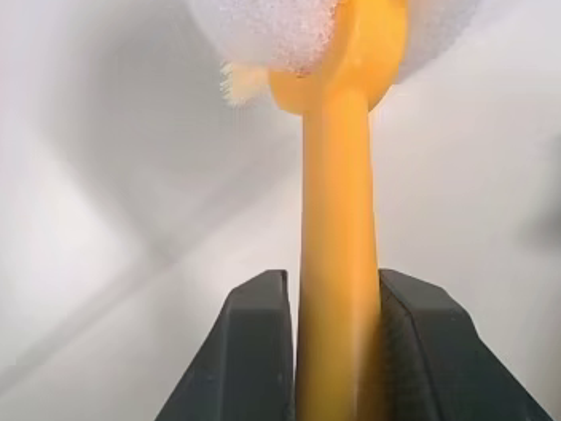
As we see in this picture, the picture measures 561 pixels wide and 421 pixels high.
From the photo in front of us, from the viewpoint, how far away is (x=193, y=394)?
0.068m

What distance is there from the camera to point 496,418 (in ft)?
0.207

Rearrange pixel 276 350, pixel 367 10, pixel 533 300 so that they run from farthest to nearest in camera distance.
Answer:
1. pixel 533 300
2. pixel 367 10
3. pixel 276 350

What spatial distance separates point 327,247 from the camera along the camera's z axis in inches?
3.55

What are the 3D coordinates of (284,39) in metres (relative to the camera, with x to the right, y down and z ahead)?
(0.001, -0.030, 0.113)

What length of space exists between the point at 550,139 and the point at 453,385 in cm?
11.8

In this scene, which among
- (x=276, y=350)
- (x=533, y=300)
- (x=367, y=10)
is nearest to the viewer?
(x=276, y=350)

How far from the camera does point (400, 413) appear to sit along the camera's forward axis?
0.072 metres

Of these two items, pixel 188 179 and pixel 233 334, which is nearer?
pixel 233 334

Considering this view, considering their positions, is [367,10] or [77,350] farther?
[77,350]

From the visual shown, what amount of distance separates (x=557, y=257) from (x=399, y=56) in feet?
0.233

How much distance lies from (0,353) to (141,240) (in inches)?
1.94

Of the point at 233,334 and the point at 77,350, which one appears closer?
the point at 233,334

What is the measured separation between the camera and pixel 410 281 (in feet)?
0.304

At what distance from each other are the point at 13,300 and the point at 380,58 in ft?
0.405

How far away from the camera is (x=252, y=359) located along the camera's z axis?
0.233ft

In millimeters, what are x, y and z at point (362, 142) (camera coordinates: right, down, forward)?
(14, -11, 105)

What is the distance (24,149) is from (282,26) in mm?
113

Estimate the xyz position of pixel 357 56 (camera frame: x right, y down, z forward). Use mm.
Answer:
(13, -26, 110)

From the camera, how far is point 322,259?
89 mm

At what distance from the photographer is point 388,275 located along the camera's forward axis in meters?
0.095

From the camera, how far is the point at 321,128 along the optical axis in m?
0.107

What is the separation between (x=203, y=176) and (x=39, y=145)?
0.178 ft
